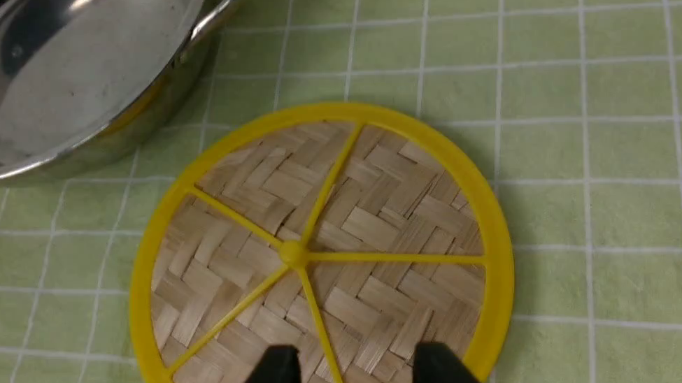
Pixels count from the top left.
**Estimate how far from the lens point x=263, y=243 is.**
approximately 35.4 centimetres

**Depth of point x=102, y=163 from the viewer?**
approximately 40.9 centimetres

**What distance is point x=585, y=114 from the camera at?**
approximately 37.4 centimetres

